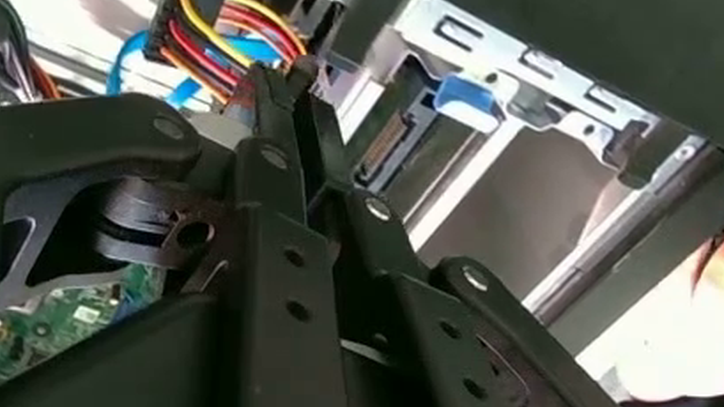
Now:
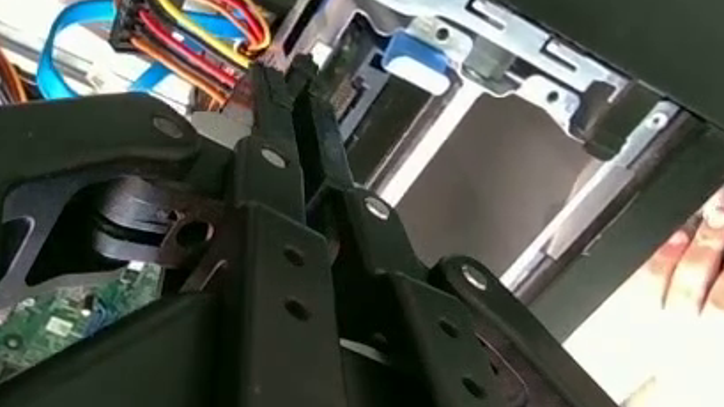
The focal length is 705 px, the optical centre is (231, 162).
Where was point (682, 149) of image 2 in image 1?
[708, 178]
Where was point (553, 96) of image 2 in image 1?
[589, 129]
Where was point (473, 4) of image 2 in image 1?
[526, 57]
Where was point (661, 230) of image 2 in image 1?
[685, 248]
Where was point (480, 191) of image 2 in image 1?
[503, 195]
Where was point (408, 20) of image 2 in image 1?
[462, 69]
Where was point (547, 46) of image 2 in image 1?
[591, 92]
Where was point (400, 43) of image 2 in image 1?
[451, 86]
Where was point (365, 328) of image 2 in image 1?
on the gripper
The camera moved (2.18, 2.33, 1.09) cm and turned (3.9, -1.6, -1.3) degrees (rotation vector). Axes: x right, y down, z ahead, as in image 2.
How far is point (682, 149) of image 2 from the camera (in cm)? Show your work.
Same point in image 1: (708, 178)
Lens distortion: too large to triangulate
Depth by eye ≈ 17.3 cm
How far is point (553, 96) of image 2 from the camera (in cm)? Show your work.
Same point in image 1: (589, 129)
Lens distortion: small
With the camera's turn undone = (589, 129) rotated by (-3.9, 1.6, 1.3) degrees = (614, 185)
Shift in y = 185 - 96 = 89 px
Pixels from centre = 185 - 162 = 23 px
Depth = (focal length * move down - pixels from centre * move ahead) / shift = (705 * 2.33 - 23 * 1.09) / 89 = (1642.65 - 25.07) / 89 = 1617.58 / 89 = 18.2 cm
